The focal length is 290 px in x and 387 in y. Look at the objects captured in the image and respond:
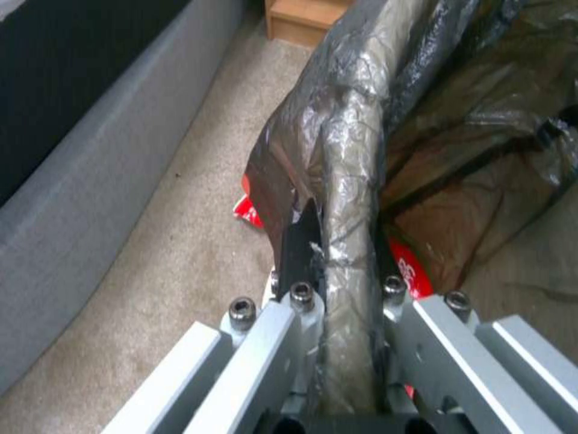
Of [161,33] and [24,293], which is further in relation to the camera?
[161,33]

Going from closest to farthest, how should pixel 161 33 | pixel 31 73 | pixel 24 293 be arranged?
pixel 31 73 < pixel 24 293 < pixel 161 33

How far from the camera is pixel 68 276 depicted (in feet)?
1.559

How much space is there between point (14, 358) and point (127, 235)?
217 mm

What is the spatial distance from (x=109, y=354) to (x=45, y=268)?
14.5 centimetres

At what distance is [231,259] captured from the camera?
563 millimetres

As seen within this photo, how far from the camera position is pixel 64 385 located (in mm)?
475

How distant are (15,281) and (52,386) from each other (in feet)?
0.528

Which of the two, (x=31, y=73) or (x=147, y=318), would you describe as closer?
(x=31, y=73)

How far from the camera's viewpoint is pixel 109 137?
1.569 feet

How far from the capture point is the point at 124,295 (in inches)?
21.28

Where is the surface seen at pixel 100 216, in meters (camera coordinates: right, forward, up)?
(-0.324, 0.504, 0.006)

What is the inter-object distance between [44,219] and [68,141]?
9.0 centimetres

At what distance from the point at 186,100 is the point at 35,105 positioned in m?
0.333

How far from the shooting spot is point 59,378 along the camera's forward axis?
48.0 centimetres

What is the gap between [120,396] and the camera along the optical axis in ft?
1.532

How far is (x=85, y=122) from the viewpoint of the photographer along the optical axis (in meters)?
0.448

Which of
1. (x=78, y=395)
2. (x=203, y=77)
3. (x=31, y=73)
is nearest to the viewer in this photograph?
(x=31, y=73)

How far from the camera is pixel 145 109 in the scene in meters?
0.545

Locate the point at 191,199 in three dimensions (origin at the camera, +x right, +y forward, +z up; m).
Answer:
(-0.207, 0.627, 0.035)

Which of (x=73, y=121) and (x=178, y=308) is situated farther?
(x=178, y=308)

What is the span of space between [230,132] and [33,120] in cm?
39.0

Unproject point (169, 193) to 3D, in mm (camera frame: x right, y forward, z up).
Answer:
(-257, 635, 45)
